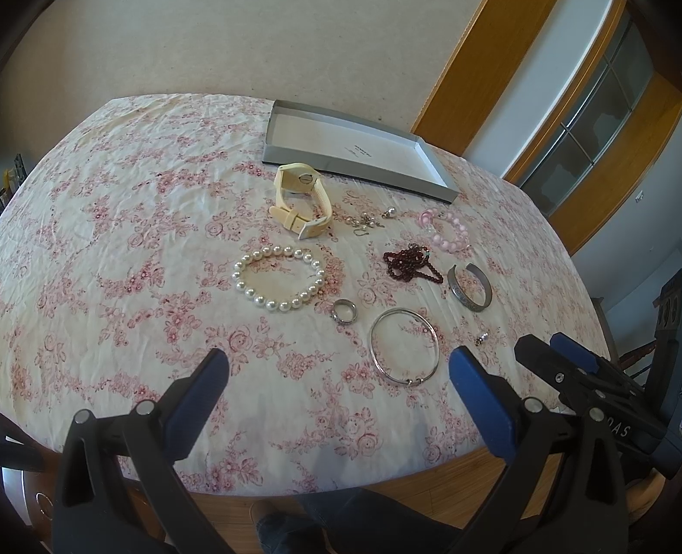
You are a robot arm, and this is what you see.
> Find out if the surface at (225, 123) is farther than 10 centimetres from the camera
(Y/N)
Y
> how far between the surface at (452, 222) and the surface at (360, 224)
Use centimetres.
16.1 centimetres
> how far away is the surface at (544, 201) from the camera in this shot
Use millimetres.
1217 millimetres
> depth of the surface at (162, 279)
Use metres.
0.177 metres
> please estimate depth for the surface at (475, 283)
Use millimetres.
301 millimetres
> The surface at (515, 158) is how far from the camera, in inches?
24.4 inches
